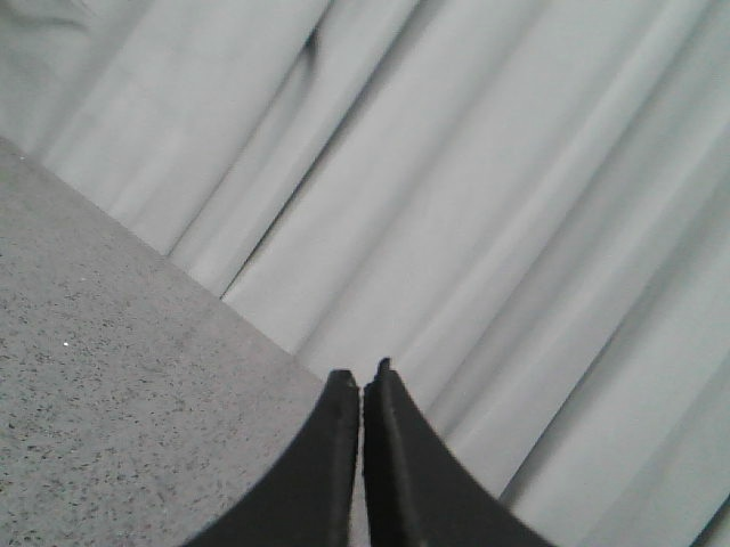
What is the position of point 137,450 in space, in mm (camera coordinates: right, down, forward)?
(-127, 111, 317)

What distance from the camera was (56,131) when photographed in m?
0.610

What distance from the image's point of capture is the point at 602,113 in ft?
1.966

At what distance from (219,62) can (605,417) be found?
1.893 feet

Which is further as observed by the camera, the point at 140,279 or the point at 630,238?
the point at 630,238

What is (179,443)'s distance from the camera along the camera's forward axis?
0.349m

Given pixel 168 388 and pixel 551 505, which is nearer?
pixel 168 388

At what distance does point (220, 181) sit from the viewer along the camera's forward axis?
0.616m

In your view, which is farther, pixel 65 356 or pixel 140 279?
pixel 140 279

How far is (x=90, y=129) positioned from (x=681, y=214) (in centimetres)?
64.2

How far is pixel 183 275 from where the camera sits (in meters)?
0.628

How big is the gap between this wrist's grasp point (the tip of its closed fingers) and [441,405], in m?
0.574

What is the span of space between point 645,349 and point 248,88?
517 mm

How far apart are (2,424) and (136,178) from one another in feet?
1.268

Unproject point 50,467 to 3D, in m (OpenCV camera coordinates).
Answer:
(-0.147, 0.101, 0.264)

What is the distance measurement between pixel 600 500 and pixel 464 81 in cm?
50.1

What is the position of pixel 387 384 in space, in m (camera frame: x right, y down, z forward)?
(0.004, 0.025, 0.104)

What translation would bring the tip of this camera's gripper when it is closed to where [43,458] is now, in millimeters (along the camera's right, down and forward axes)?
(-151, 64, 150)

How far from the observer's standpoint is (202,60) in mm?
600

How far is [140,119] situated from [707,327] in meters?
0.648

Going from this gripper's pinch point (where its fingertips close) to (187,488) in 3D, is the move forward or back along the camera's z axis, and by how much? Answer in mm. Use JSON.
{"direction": "forward", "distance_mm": 202}

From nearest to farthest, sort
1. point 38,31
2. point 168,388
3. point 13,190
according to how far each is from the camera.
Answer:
point 168,388, point 13,190, point 38,31

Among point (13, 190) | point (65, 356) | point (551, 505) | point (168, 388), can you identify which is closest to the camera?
point (65, 356)

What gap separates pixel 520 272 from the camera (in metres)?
0.619

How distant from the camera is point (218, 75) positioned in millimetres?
600

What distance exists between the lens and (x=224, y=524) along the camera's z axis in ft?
0.209

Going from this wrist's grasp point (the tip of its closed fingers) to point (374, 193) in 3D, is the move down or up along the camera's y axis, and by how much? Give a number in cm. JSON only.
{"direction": "up", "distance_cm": 9.6}
